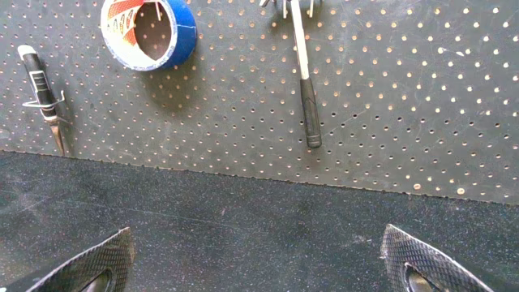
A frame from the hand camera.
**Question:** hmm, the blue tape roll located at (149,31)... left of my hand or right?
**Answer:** left

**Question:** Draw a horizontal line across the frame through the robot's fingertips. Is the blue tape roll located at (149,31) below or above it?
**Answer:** Above.

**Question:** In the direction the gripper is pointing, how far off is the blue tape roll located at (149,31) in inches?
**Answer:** 11.1

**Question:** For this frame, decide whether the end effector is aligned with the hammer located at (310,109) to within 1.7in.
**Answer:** No.

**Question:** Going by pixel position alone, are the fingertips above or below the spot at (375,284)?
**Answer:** Above.

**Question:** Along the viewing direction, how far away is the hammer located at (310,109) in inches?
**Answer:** 12.9

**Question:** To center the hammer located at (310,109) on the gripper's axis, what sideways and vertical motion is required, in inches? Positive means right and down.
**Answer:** 2.3, 1.6

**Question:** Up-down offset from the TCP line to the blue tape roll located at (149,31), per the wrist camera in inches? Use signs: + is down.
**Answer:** -1.8

